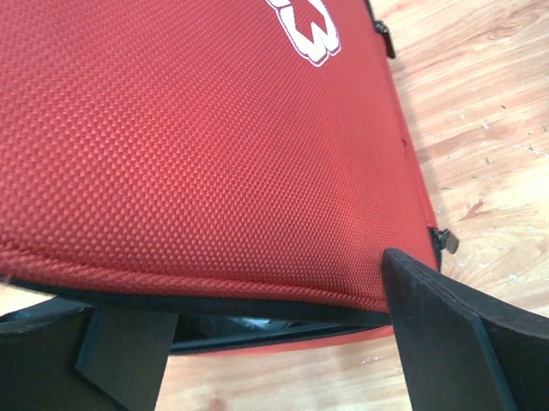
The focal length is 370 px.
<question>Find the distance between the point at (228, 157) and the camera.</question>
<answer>10.4 centimeters.</answer>
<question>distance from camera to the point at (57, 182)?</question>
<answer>7.2 centimeters.</answer>
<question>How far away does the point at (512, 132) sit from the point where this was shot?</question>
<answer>30.4 centimeters.</answer>
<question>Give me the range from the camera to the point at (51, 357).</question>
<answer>6.7 centimeters.</answer>
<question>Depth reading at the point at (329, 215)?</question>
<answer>12.9 centimeters.</answer>
